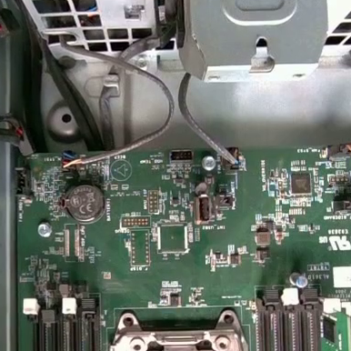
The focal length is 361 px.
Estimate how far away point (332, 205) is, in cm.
20.4
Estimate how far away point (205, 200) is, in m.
0.191
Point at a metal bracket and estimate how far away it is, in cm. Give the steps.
Location: (252, 31)
Edge pixels: (184, 37), (326, 37)
Span in the image = 326 - 184 = 142 px
Physical span: about 5.0 cm
Distance from the camera = focal length * physical span / span in the image = 361 * 5.0 / 142 = 12.7 cm
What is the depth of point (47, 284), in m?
0.203
